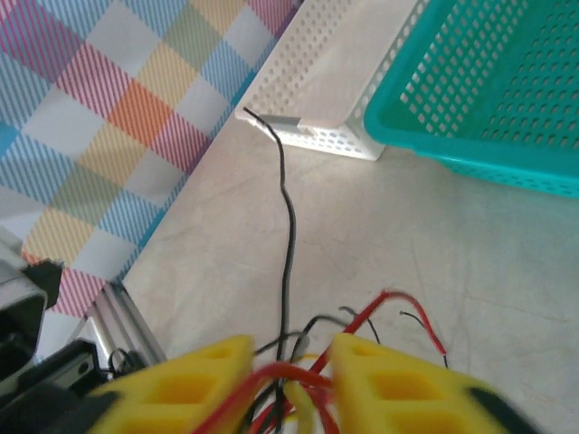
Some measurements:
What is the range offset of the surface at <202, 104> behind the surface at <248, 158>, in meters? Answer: 0.134 m.
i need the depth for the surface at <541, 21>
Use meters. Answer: 0.345 m.
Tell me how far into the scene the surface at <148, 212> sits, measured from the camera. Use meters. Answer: 0.703 m.
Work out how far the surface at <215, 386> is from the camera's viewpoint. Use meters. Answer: 0.066 m.
